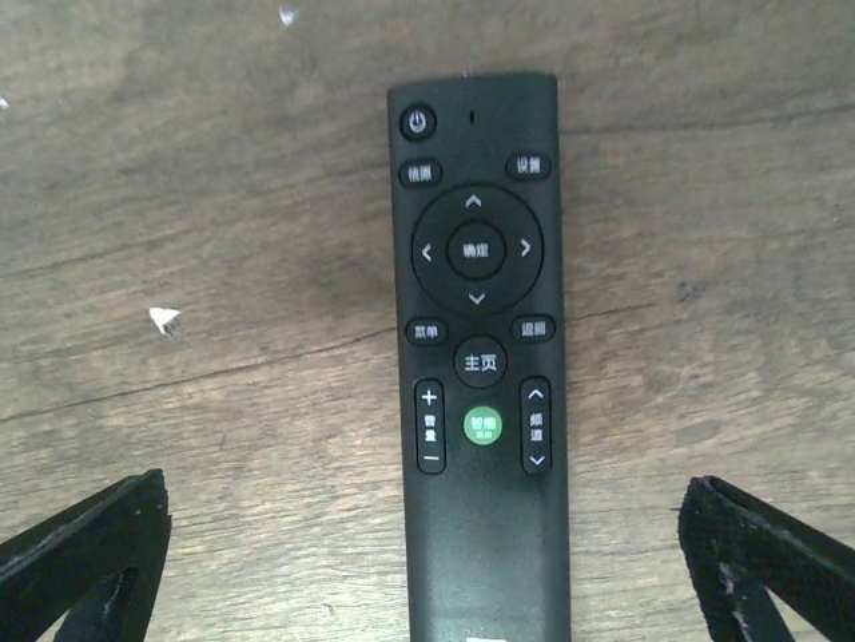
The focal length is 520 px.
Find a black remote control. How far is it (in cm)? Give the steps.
Position in the image: (473, 141)
Edges: (399, 362), (564, 356)
Size in the image = √((564 - 399)² + (362 - 356)²) = 165 px
True size ≈ 3.8 cm
Depth = focal length × true size / size in the image = 520 × 3.8 / 165 = 12.0 cm
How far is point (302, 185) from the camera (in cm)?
13.6
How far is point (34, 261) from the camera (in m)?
0.146
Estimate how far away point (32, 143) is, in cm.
14.4
